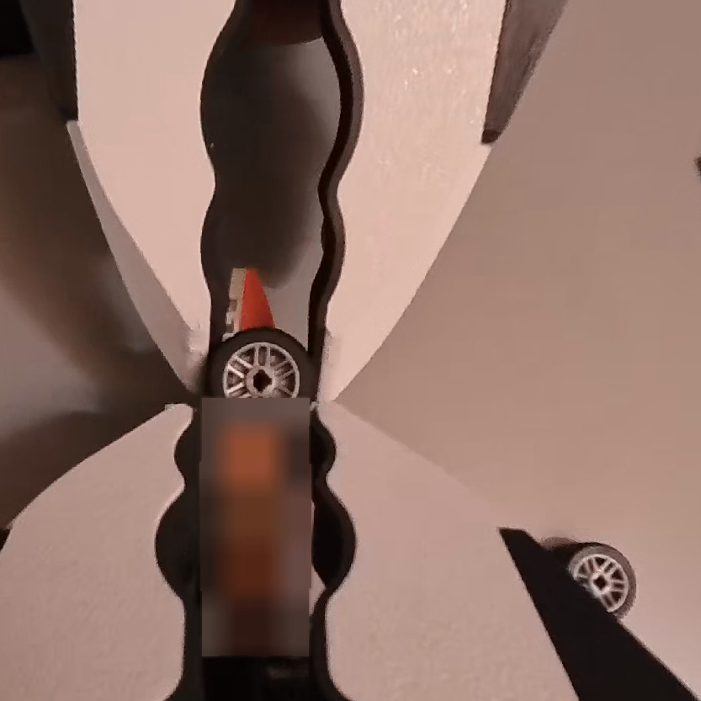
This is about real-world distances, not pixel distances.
The distance separating the point at (562,602) and the point at (650,294) is roughly 15.5 cm.
The distance separating the point at (498,359) and the point at (123,448) is roughly 12.3 cm.
The distance separating the point at (552,267) and the point at (16,591) is roughly 17.8 cm.
Measured from the camera, the farther of the point at (123,448) and the point at (498,359) is the point at (498,359).
The image puts the point at (552,267) at a depth of 21.6 cm.
